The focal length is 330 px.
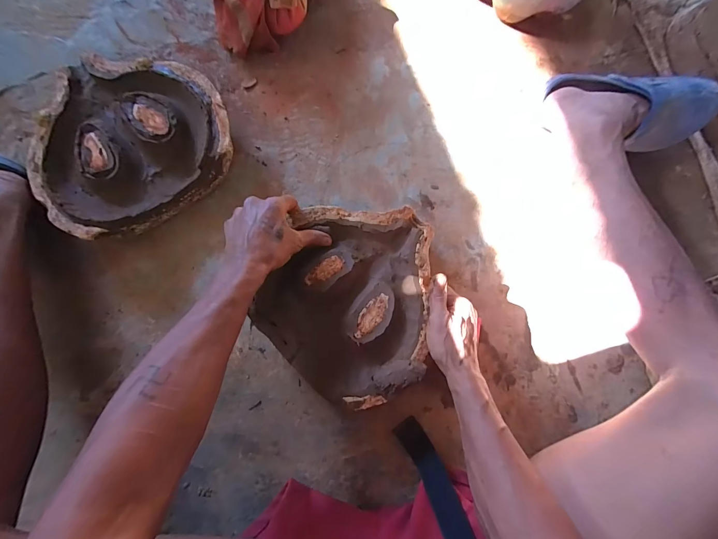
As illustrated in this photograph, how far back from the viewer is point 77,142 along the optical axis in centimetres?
45.3

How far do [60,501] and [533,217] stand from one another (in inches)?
31.70

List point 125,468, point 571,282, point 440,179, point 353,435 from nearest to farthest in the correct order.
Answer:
point 125,468
point 353,435
point 440,179
point 571,282

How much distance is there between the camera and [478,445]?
0.36 m

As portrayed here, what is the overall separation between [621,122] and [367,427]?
0.56m

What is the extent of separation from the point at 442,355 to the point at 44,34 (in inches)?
30.70

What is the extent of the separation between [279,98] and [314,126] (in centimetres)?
7.5

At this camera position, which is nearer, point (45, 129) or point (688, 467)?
point (688, 467)

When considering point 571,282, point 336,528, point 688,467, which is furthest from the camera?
point 571,282

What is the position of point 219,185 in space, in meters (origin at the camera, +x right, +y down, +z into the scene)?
(-0.218, -0.132, 0.509)

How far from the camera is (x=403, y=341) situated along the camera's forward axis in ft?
1.52

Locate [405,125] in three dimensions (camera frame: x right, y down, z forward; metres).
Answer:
(0.079, -0.242, 0.547)

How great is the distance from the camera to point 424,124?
1.802 feet

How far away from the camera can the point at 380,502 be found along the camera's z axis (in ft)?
1.55

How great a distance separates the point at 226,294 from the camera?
343 mm

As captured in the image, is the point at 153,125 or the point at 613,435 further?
the point at 153,125

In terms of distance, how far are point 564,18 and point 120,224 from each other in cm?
81.4

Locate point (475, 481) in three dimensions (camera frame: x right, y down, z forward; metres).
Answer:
(0.129, 0.234, 0.360)

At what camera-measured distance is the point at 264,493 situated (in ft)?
1.53

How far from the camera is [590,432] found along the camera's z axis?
38.7cm

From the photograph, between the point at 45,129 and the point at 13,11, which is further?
the point at 13,11

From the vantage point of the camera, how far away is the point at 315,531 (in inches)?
16.40

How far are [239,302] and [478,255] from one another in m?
0.37
